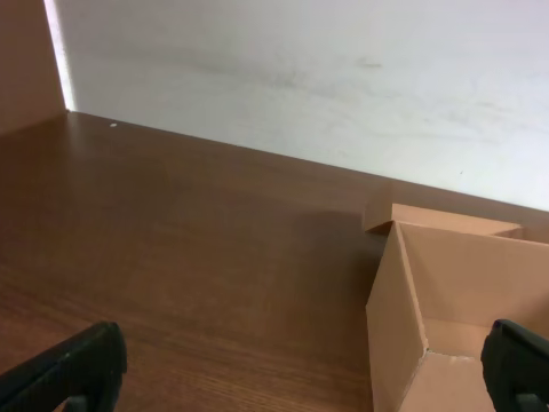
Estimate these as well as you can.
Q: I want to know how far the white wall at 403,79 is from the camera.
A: 537 mm
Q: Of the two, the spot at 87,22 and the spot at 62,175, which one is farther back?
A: The spot at 87,22
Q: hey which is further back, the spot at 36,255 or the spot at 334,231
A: The spot at 334,231
